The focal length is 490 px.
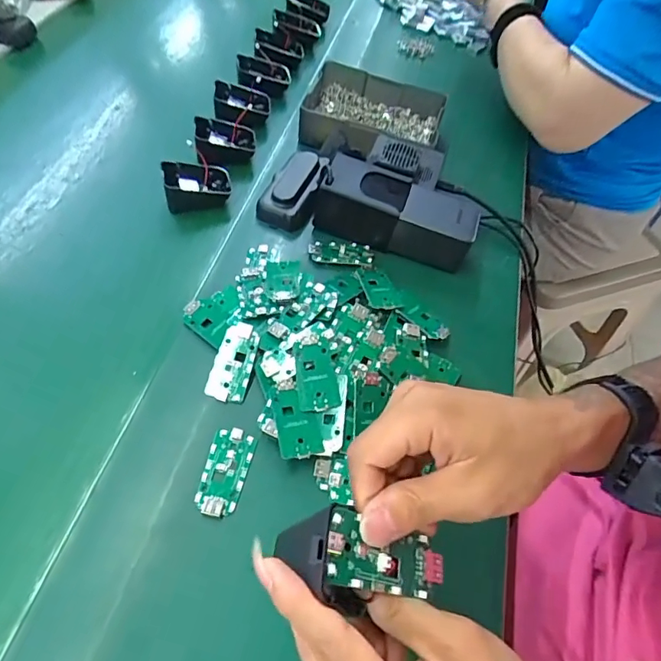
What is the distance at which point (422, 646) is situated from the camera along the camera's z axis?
0.704 feet

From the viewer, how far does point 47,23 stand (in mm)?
711

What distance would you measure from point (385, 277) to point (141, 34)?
0.768 meters

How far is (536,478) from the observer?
23.2 cm

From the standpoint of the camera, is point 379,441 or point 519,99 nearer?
point 379,441

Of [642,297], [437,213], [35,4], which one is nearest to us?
[437,213]

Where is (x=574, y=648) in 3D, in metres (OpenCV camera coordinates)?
(0.183, 0.238, 0.364)

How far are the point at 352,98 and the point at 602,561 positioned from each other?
1.889ft

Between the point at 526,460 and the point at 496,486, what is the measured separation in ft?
0.065

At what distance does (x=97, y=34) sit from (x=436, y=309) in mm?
762

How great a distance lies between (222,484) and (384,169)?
335 mm

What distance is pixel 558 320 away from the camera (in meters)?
0.890

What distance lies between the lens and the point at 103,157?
550mm

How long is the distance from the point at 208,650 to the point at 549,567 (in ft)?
0.918

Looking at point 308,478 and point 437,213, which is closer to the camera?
point 308,478

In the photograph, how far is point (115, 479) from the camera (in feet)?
1.129

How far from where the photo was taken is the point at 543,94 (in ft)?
1.844

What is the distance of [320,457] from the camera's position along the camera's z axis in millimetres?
368

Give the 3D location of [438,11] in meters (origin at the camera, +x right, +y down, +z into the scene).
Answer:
(0.182, -0.537, 0.818)

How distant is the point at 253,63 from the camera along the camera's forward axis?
25.04 inches

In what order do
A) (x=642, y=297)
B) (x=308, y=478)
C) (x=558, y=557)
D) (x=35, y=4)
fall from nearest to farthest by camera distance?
1. (x=308, y=478)
2. (x=558, y=557)
3. (x=35, y=4)
4. (x=642, y=297)

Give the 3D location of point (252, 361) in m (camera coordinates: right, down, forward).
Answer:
(-0.065, 0.026, 0.401)

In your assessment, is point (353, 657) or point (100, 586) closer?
point (353, 657)
